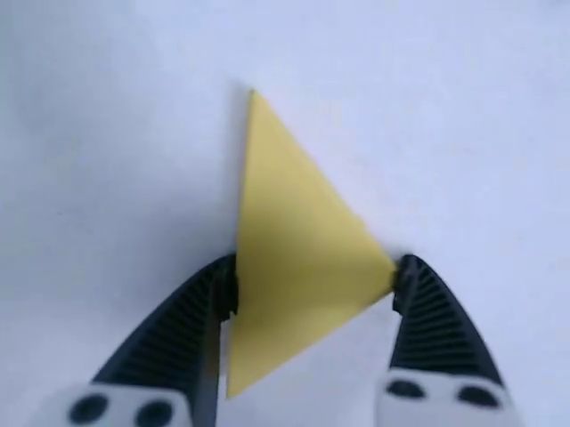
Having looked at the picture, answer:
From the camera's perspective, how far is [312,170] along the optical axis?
0.401 ft

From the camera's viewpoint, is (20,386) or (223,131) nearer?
(223,131)

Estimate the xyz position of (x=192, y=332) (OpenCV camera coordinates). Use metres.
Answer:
(-0.021, 0.029, 0.096)

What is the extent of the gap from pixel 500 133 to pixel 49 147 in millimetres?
135

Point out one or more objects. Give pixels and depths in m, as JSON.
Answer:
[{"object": "white table", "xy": [463, 106], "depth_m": 0.122}, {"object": "yellow triangle", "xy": [286, 231], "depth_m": 0.127}]

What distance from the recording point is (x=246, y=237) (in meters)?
0.127

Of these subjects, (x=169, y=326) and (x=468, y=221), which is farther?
(x=468, y=221)

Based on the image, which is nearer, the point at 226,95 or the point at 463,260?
the point at 226,95

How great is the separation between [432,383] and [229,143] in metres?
0.081

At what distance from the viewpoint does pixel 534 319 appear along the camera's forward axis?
6.17 inches

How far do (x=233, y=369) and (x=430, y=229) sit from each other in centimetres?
8.6

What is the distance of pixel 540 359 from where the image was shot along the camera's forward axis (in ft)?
0.540

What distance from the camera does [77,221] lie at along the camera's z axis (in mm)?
128

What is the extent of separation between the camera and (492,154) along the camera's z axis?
129 millimetres

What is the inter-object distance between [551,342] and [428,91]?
0.117 m

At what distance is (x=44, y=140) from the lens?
116 millimetres

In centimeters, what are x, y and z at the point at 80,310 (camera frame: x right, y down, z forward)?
(-7.1, 3.6, 14.4)

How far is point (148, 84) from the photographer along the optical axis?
111 mm
